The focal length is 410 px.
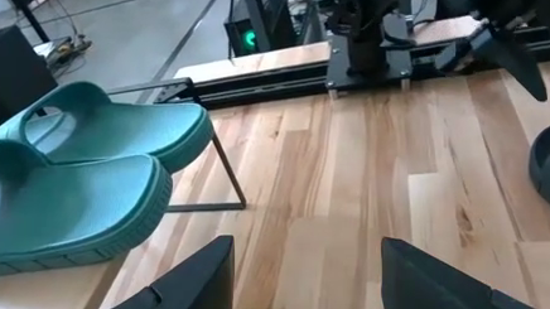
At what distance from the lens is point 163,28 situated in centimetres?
405.6

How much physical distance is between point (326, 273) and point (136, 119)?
0.24 meters

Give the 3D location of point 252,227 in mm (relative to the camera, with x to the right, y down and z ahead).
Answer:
(-26, 88, 486)

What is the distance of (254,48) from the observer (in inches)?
82.76

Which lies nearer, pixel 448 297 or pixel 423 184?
pixel 448 297

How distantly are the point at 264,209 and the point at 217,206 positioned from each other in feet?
0.22

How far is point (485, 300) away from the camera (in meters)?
0.07

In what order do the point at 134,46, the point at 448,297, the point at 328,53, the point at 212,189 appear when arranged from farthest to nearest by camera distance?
the point at 134,46
the point at 328,53
the point at 212,189
the point at 448,297

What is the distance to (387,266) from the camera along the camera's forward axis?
0.319 ft

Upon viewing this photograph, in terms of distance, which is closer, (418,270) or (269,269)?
(418,270)

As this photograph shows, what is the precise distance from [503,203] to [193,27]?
3.79 meters

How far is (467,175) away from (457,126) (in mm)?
91

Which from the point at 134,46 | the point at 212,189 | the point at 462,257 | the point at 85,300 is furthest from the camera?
the point at 134,46

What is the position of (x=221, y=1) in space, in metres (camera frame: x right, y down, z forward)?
(-0.534, -1.516, 4.203)

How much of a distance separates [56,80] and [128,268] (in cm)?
384.8

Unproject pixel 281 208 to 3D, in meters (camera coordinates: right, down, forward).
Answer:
(0.009, 0.066, 0.495)

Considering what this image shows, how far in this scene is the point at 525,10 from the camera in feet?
1.34

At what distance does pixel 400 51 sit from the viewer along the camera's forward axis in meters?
0.65

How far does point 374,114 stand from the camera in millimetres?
595

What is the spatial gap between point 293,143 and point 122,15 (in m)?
4.82

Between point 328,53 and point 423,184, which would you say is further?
point 328,53

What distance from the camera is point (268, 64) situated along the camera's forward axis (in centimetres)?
78.6

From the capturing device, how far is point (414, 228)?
0.42 metres
